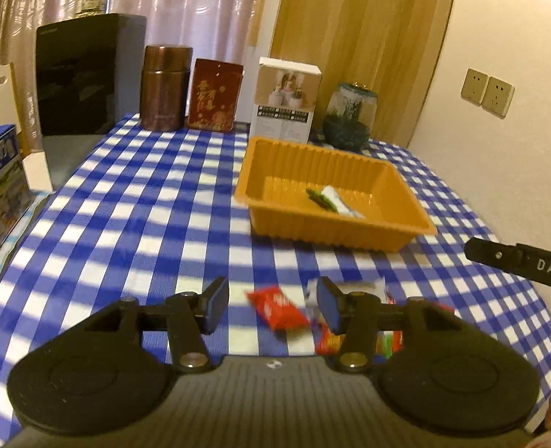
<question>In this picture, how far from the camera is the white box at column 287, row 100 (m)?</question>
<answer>0.535 metres</answer>
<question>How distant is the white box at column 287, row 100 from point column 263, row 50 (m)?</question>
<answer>0.261 metres</answer>
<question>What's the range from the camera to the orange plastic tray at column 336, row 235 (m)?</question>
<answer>0.350 metres</answer>
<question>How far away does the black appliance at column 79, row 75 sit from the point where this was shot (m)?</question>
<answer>0.557 metres</answer>
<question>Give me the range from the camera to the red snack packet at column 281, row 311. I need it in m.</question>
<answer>0.239 metres</answer>
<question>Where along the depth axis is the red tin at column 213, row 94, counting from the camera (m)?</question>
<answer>0.538 metres</answer>
